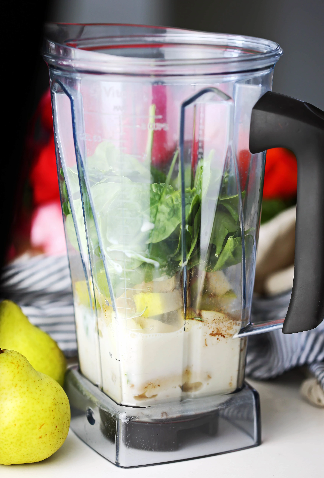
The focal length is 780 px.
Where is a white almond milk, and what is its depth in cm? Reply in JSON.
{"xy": [163, 359], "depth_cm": 61.4}
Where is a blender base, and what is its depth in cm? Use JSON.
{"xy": [163, 425], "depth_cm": 61.7}
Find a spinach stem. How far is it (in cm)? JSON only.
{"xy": [150, 133], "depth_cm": 57.1}
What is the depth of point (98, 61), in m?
0.564
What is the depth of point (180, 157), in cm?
57.5
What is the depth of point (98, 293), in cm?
63.0
